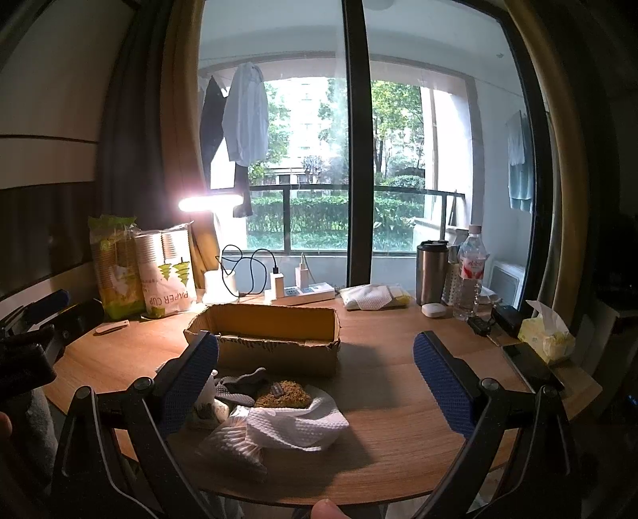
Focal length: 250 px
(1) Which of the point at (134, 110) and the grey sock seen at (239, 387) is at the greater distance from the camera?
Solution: The point at (134, 110).
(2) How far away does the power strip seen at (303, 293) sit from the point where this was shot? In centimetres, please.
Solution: 66.6 cm.
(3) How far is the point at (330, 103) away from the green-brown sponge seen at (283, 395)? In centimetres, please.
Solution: 85.0 cm.
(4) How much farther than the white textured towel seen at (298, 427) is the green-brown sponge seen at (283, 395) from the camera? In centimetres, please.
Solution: 5.5 cm.
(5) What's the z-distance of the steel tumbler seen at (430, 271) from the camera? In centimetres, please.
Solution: 58.1 cm.
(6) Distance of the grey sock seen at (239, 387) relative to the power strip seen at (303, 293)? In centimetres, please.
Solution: 37.9 cm.
